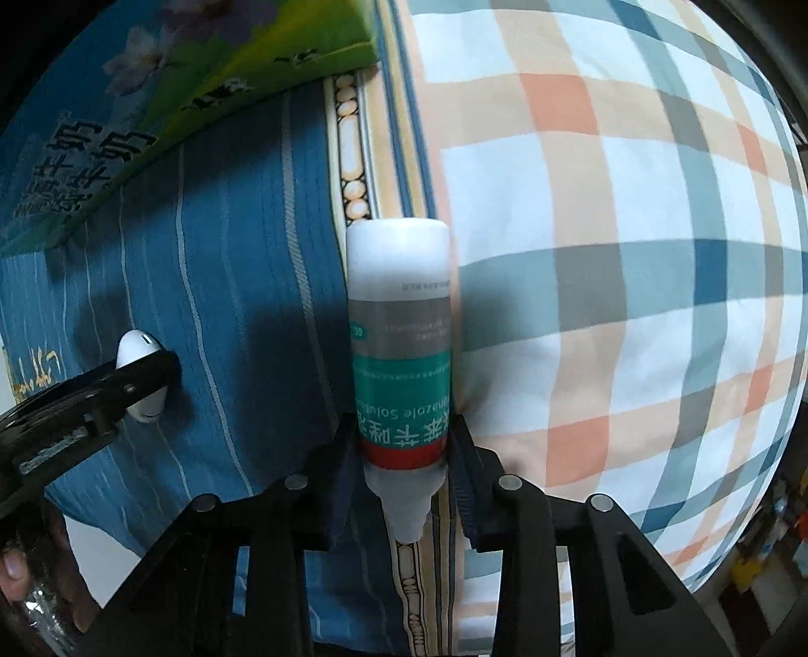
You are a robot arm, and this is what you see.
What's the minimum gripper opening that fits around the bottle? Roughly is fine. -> Close to 0.03m.
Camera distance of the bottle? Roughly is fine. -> The camera is 0.09m from the bottle.
